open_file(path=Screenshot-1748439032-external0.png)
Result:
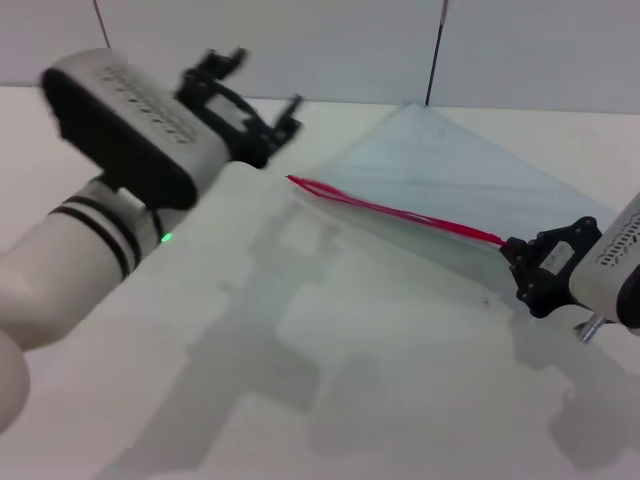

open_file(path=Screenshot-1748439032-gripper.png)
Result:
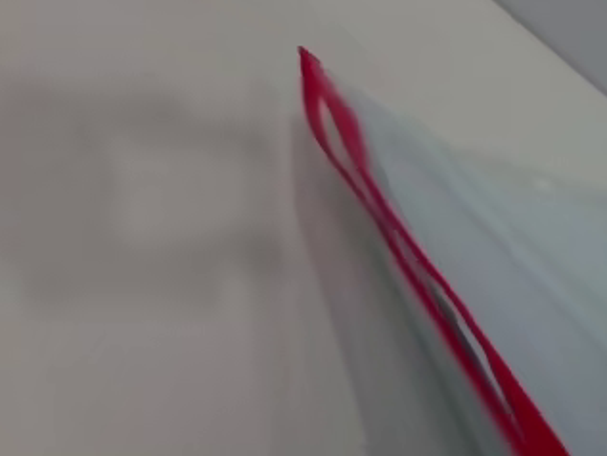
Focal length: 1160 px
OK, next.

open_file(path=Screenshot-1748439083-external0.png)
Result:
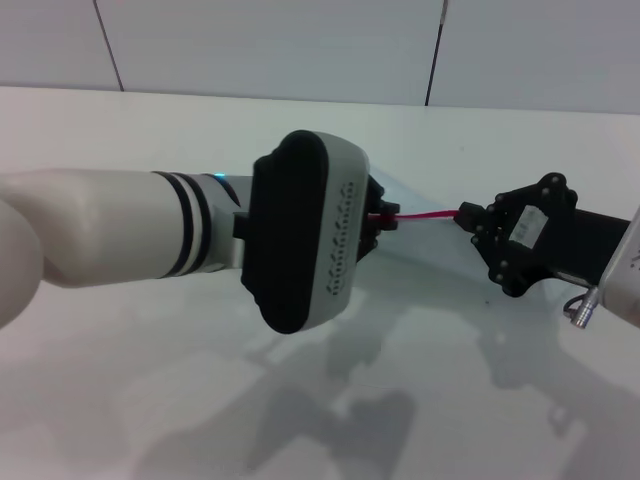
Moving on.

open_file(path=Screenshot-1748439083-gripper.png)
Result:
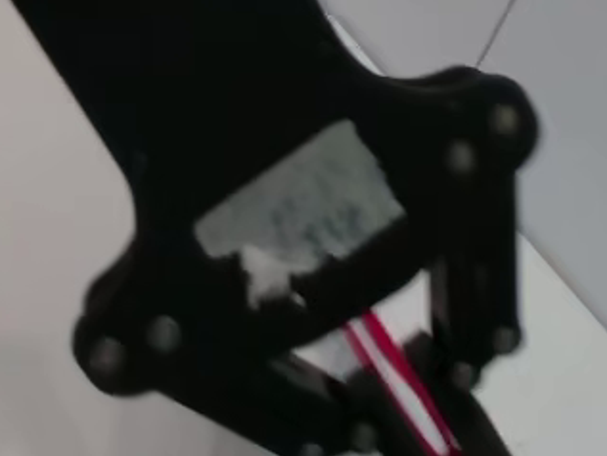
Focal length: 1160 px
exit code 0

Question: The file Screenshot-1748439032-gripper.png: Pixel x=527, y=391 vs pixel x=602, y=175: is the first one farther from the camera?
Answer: no

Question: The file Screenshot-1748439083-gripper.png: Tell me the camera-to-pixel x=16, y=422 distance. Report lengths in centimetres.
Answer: 38 cm

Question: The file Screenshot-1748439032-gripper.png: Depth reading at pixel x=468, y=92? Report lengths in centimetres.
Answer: 46 cm

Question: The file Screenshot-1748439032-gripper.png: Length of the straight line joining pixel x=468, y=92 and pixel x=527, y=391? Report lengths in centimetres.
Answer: 15 cm

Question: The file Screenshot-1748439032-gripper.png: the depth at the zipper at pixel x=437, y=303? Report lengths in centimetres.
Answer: 36 cm

